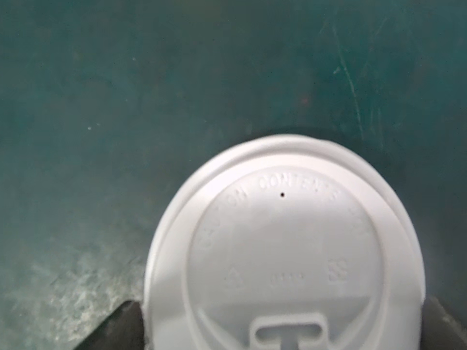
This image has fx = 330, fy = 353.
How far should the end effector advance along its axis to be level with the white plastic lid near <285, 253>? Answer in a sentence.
The approach depth from the fingertips to the white plastic lid near <285, 253> is about 0.5 inches.
